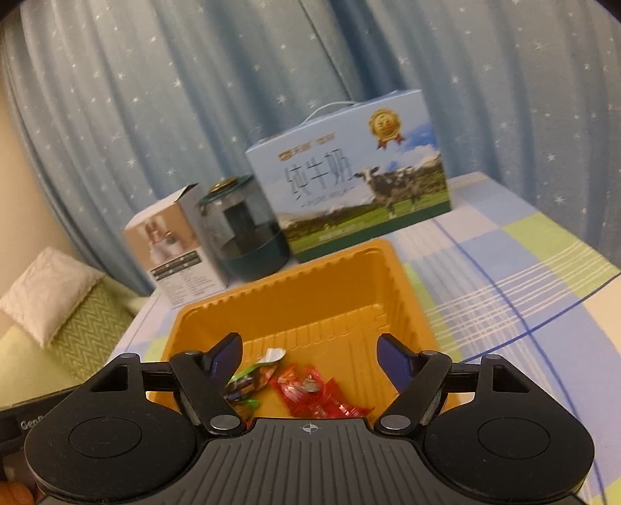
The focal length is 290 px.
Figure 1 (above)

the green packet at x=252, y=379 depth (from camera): 27.6 centimetres
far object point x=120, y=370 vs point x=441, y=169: point x=441, y=169
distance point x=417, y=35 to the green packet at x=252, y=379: 65.4 centimetres
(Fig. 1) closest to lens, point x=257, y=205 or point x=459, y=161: point x=257, y=205
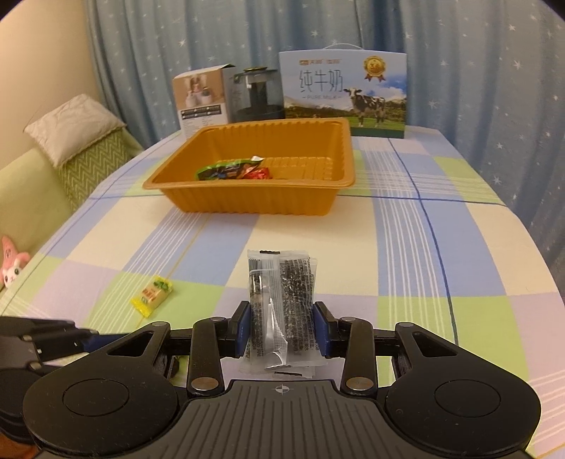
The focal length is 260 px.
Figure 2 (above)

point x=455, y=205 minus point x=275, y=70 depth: -18.5 centimetres
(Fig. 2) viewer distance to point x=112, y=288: 26.6 centimetres
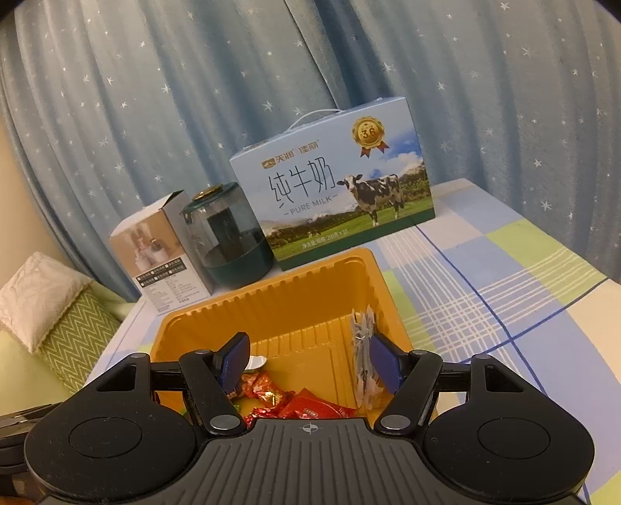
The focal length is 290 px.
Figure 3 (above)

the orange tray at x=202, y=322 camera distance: 33.9 centimetres
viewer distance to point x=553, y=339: 19.6 centimetres
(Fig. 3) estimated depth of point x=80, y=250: 109.3 centimetres
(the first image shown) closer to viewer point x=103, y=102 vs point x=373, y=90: point x=373, y=90
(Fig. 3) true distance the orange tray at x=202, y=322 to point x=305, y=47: 51.8 centimetres
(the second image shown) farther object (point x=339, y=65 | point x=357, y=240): point x=339, y=65
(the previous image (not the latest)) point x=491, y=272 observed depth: 22.3 centimetres
